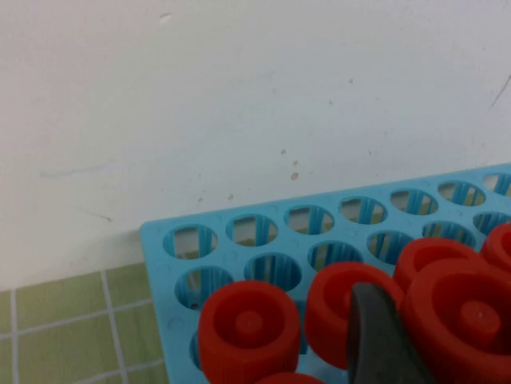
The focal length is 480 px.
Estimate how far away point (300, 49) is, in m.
0.270
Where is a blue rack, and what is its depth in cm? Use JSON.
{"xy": [277, 243], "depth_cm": 25.1}
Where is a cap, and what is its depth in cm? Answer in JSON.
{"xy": [249, 322], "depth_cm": 14.4}
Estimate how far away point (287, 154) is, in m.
0.309
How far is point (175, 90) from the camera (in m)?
0.263
